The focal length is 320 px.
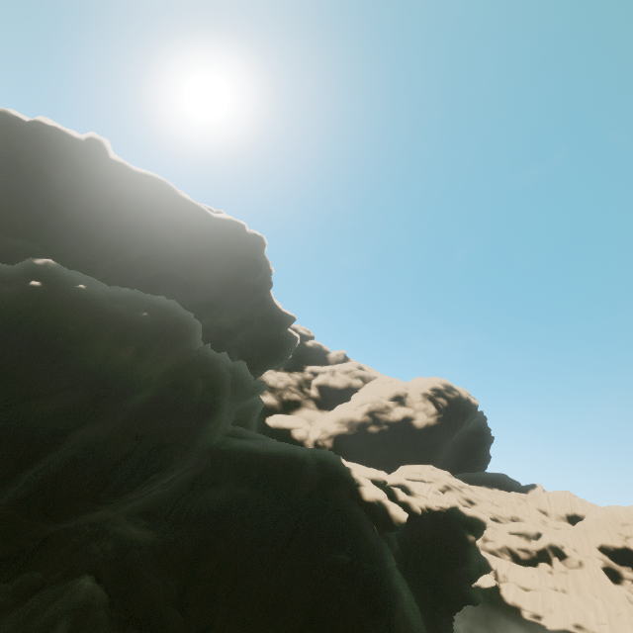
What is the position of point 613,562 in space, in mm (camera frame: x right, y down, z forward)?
(36477, 30165, 38844)

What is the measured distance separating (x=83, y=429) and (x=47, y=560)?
5.12 metres

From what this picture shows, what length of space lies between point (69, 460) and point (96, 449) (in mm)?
929

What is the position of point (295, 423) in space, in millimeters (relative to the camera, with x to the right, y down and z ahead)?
(-5278, 26638, 78562)

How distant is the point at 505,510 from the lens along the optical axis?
170 ft

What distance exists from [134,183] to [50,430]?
2906 cm

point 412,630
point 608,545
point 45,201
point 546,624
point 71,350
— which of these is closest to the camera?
point 71,350

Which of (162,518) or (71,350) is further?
(162,518)

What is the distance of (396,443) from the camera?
7256cm

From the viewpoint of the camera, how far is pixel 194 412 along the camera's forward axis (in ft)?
55.0

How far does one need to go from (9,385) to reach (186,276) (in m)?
23.3

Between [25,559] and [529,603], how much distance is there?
153 feet

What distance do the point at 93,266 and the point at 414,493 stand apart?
36.3 m

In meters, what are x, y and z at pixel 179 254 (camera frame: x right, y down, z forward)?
(-14.34, -6.47, 33.12)

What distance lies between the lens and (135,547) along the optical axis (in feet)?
47.4

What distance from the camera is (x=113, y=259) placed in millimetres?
30984

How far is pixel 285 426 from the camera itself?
76562mm

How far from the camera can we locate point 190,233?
35.5 m

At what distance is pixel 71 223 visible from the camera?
3100 cm

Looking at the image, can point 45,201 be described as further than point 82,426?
Yes

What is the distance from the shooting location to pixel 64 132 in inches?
1284

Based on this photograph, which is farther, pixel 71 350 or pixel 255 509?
pixel 255 509

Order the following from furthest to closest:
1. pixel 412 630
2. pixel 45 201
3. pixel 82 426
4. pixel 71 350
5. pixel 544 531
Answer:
pixel 544 531 → pixel 45 201 → pixel 412 630 → pixel 82 426 → pixel 71 350
